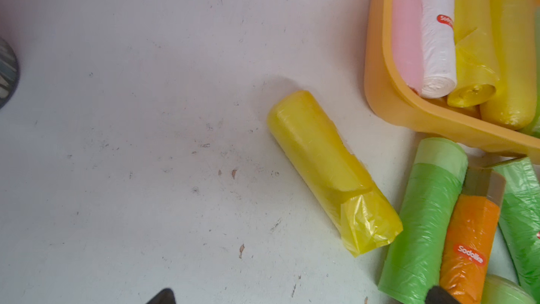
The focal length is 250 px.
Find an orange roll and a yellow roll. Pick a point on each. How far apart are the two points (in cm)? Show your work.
Orange roll: at (471, 248), depth ≈ 21.9 cm
Yellow roll: at (334, 174), depth ≈ 20.1 cm
Offset across the image ≈ 13.7 cm
Depth offset = 21.9 - 20.1 = 1.8 cm
Total distance = sqrt(offset across the image^2 + depth offset^2) = sqrt(13.7^2 + 1.8^2) = 13.8 cm
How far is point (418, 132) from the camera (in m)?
0.279
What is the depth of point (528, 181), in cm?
24.5
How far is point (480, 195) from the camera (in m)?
0.230
